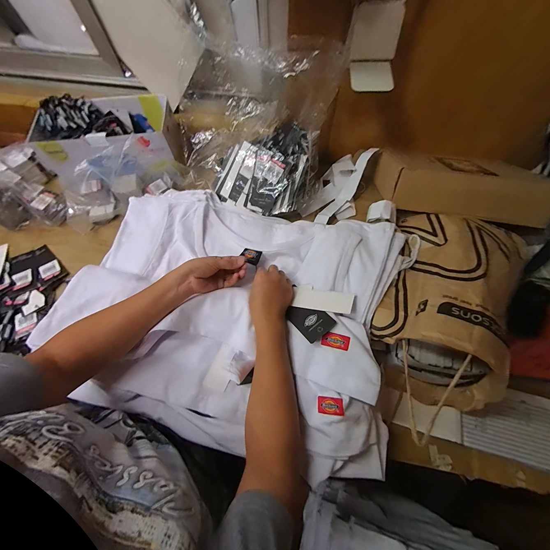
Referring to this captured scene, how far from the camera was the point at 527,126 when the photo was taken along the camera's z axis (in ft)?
1.563

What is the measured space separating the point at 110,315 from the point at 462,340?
0.455 m

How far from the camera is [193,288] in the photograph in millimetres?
399

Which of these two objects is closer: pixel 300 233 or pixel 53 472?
pixel 53 472

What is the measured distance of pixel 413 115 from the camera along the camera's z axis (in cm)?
53.2

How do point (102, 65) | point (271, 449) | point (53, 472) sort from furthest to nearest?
point (102, 65)
point (271, 449)
point (53, 472)

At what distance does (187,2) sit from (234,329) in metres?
0.588

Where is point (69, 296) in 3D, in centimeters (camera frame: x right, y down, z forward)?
(-34.0, 3.6, 41.6)

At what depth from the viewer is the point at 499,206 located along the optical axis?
1.400 feet

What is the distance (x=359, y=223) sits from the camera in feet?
1.484

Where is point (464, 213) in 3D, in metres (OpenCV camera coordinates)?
(0.335, -0.108, 0.445)

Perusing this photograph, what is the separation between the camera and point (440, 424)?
398 mm

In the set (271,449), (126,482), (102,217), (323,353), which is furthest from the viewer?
(102,217)

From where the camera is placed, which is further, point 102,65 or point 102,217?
point 102,65

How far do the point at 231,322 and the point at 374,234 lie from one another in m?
0.283

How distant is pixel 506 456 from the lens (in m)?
0.379

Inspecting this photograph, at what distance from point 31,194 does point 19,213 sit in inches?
1.92

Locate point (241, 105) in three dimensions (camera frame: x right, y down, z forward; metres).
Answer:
(-0.070, -0.357, 0.529)

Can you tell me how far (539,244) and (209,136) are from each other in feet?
2.350

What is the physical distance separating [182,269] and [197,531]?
30.5 cm

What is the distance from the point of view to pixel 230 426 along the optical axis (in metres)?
0.372

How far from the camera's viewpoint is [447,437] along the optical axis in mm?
384

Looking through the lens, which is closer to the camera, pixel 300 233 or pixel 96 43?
pixel 300 233
